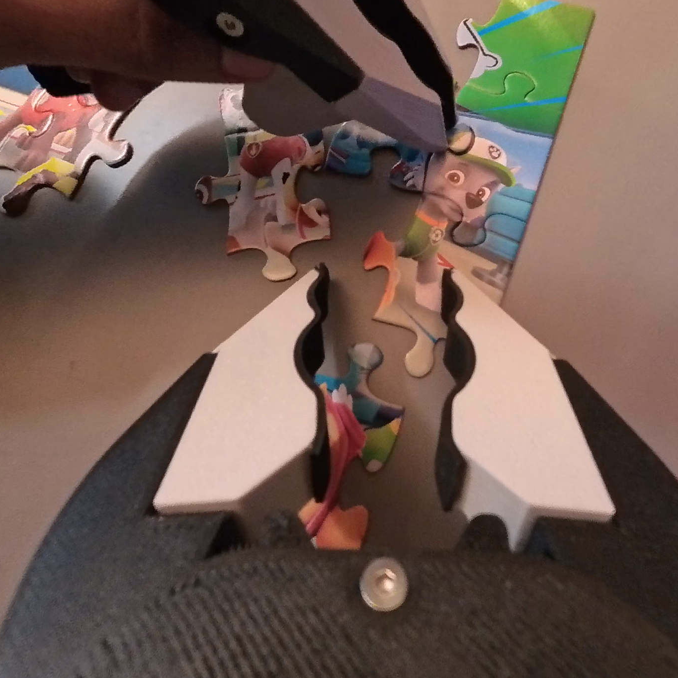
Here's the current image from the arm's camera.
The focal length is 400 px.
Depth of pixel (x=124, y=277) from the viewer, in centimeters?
17.7 centimeters
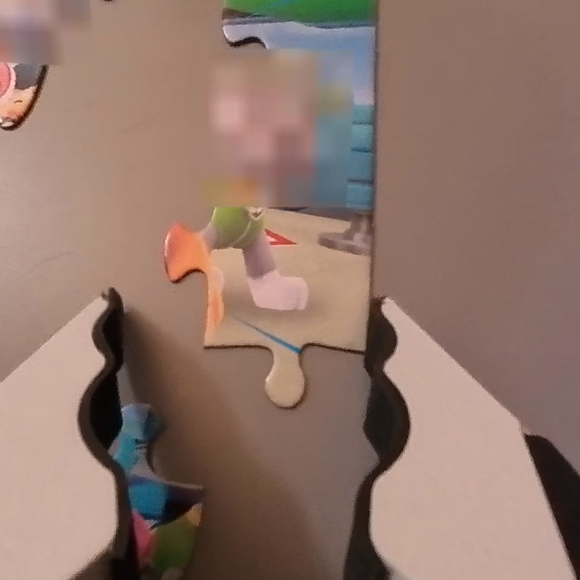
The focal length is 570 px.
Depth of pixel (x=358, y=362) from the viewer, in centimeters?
15.4 centimeters
